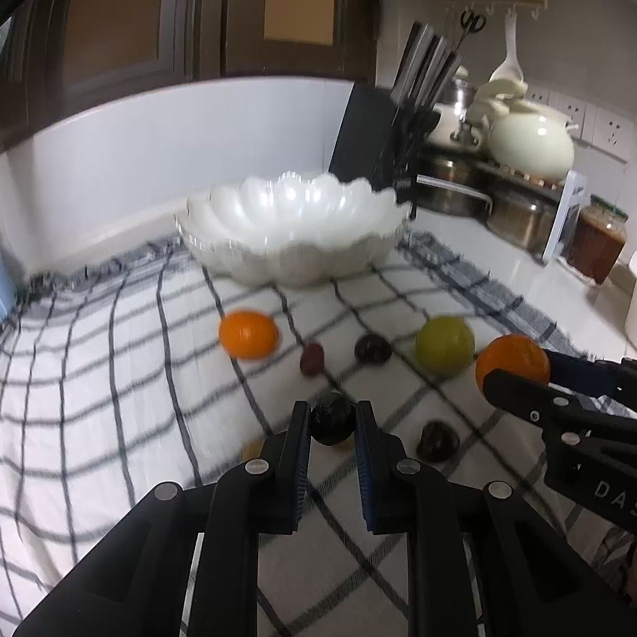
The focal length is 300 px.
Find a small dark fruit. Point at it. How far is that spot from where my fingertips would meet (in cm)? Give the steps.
Where the fingertips would meet: at (331, 411), depth ≈ 13.1 cm
Small dark fruit: at (333, 425), depth ≈ 11.8 cm
Forward = object depth − fingertip depth = 11.8 − 13.1 = -1.3 cm
Right of the fingertips ≈ 0.1 cm
Down from the fingertips ≈ 0.3 cm
Total distance = √(forward² + right² + down²) = √((-1.3)² + 0.1² + 0.3²) = 1.3 cm
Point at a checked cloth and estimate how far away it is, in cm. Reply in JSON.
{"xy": [90, 417], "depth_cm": 18.0}
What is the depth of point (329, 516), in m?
0.149
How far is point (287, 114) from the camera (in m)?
0.423
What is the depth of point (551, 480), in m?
0.070
